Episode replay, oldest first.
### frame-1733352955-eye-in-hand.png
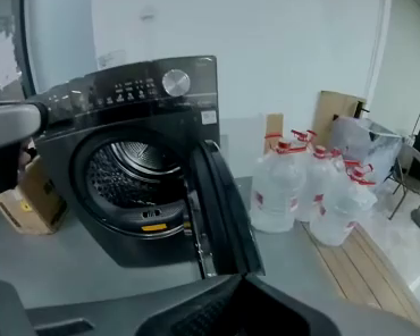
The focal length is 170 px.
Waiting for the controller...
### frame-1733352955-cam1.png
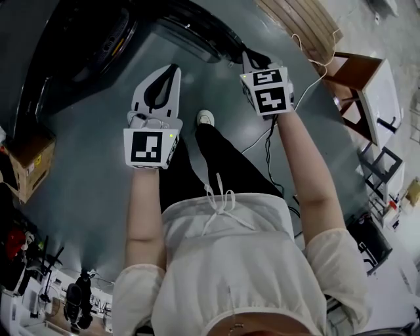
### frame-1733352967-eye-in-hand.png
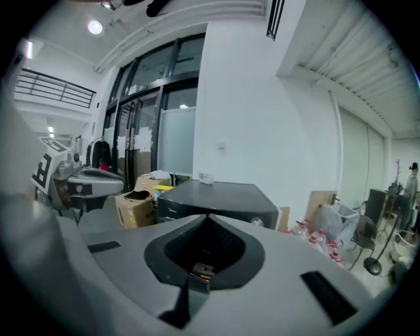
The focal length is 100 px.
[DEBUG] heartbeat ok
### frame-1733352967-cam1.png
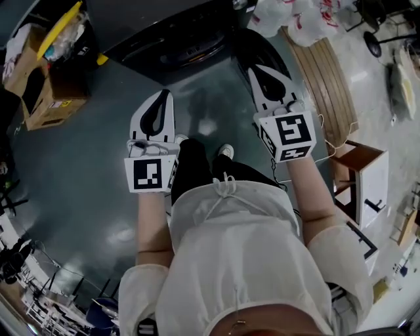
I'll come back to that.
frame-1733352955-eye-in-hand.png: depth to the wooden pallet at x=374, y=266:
65 centimetres.
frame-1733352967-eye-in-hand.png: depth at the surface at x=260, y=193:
58 centimetres.
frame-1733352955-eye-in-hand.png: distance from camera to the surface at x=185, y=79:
41 centimetres.
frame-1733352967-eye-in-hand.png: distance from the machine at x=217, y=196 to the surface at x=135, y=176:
241 centimetres.
